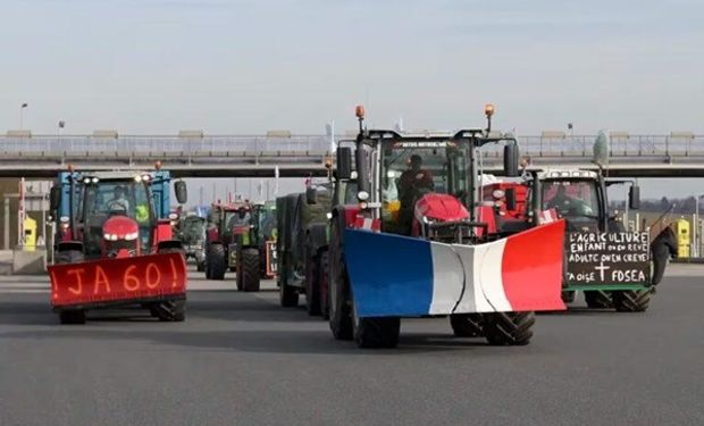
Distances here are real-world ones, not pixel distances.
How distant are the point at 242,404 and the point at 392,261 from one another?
4.72 m

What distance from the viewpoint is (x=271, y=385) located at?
13.4 metres

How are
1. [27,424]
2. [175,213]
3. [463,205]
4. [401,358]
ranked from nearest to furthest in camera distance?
[27,424], [401,358], [463,205], [175,213]

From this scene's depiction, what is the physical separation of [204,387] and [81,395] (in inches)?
44.3

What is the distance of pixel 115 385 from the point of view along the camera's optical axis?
13609 millimetres

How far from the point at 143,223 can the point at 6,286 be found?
17130mm

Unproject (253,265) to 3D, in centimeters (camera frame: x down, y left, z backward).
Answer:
(126, 237, -3588)

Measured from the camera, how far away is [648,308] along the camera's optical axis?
87.0ft

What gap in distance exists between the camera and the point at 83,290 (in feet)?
73.4

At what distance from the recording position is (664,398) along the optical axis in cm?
1219

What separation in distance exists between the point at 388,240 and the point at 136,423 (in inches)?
231

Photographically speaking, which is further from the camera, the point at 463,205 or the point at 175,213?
the point at 175,213

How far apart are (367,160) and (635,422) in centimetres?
809

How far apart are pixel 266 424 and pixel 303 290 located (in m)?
17.4

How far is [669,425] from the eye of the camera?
1061 centimetres

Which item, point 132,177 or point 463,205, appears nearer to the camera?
point 463,205

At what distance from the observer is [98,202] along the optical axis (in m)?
26.2

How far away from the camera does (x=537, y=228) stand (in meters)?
16.5

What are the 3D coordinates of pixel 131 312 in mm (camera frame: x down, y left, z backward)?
(1766, 3903, -26234)

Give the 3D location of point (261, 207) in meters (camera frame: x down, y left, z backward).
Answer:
(-0.15, 2.46, -40.44)

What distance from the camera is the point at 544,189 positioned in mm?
27266

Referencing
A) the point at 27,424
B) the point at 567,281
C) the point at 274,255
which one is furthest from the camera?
the point at 274,255

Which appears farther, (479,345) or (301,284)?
(301,284)
